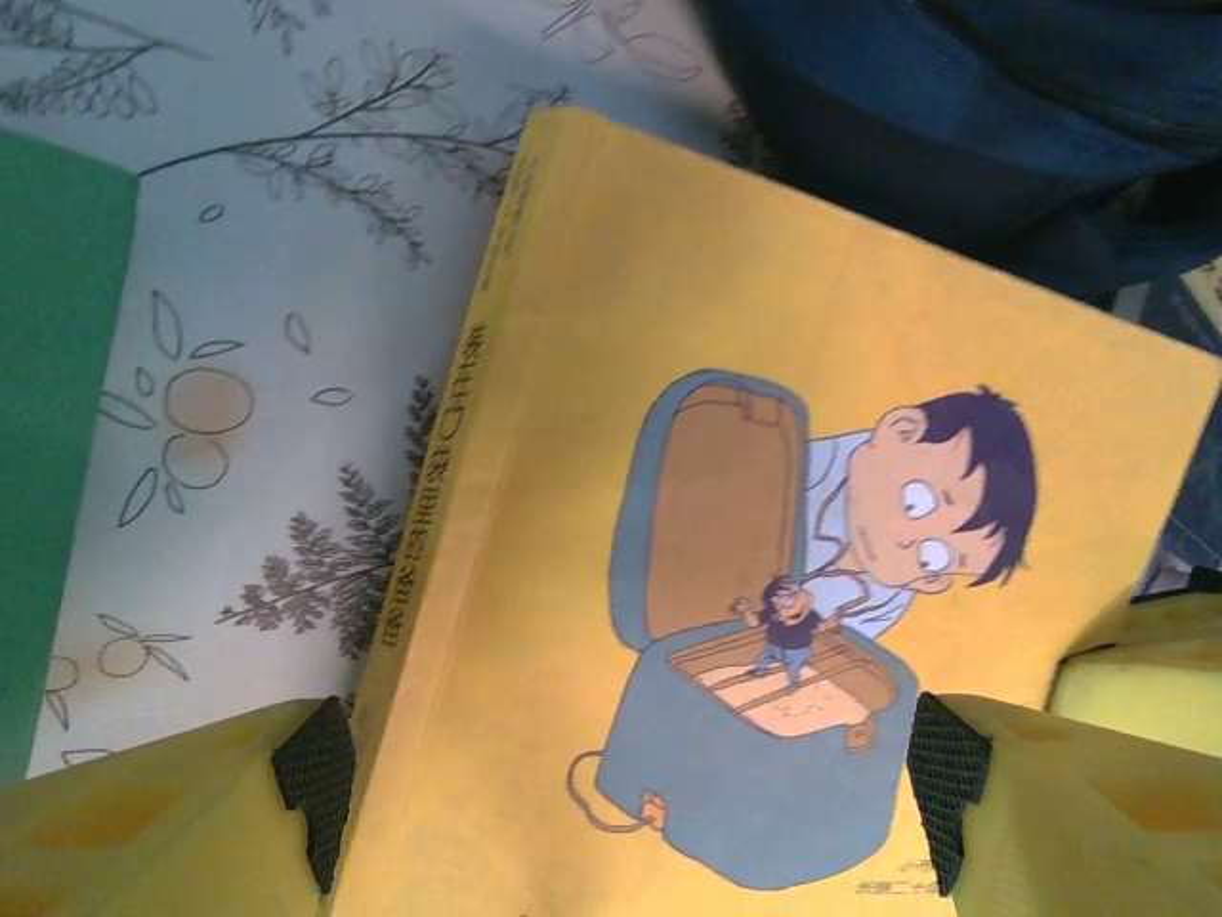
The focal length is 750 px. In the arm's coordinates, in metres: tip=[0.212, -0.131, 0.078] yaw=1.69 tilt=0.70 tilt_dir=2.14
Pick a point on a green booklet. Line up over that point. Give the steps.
Green booklet: pixel (65, 205)
Spot straight below the gripper: (495, 639)
Error right in the picture: about -0.050 m
Error up in the picture: about 0.068 m
Picture right, in the arm's axes = (cos(yaw), sin(yaw)) = (cos(1.69), sin(1.69)) = (-0.119, 0.993)
Picture up, in the arm's axes = (-sin(yaw), cos(yaw)) = (-0.993, -0.119)
Move = error right * picture right + error up * picture up = -0.050 * (-0.119, 0.993) + 0.068 * (-0.993, -0.119) = (-0.062, -0.058) m
Target = tip + move = (0.212, -0.131) + (-0.062, -0.058) = (0.150, -0.189) m
Distance to move = sqrt((-0.062)^2 + (-0.058)^2) = 0.085 m
Already lined up (within 0.02 m)? 0.085 >= 0.02, so no
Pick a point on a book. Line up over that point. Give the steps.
Book: pixel (774, 472)
Spot straight below the gripper: (495, 639)
Error right in the picture: about 0.047 m
Error up in the picture: about 0.024 m
Picture right, in the arm's axes = (cos(yaw), sin(yaw)) = (cos(1.69), sin(1.69)) = (-0.119, 0.993)
Picture up, in the arm's axes = (-sin(yaw), cos(yaw)) = (-0.993, -0.119)
Move = error right * picture right + error up * picture up = 0.047 * (-0.119, 0.993) + 0.024 * (-0.993, -0.119) = (-0.029, 0.044) m
Target = tip + move = (0.212, -0.131) + (-0.029, 0.044) = (0.183, -0.087) m
Distance to move = sqrt((-0.029)^2 + 0.044^2) = 0.053 m
Already lined up (within 0.02 m)? 0.053 >= 0.02, so no
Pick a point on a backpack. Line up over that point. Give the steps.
Backpack: pixel (1037, 138)
Spot straight below the gripper: (495, 639)
Error right in the picture: about 0.113 m
Error up in the picture: about 0.087 m
Picture right, in the arm's axes = (cos(yaw), sin(yaw)) = (cos(1.69), sin(1.69)) = (-0.119, 0.993)
Picture up, in the arm's axes = (-sin(yaw), cos(yaw)) = (-0.993, -0.119)
Move = error right * picture right + error up * picture up = 0.113 * (-0.119, 0.993) + 0.087 * (-0.993, -0.119) = (-0.100, 0.102) m
Target = tip + move = (0.212, -0.131) + (-0.100, 0.102) = (0.112, -0.029) m
Distance to move = sqrt((-0.100)^2 + 0.102^2) = 0.143 m
Already lined up (within 0.02 m)? 0.143 >= 0.02, so no
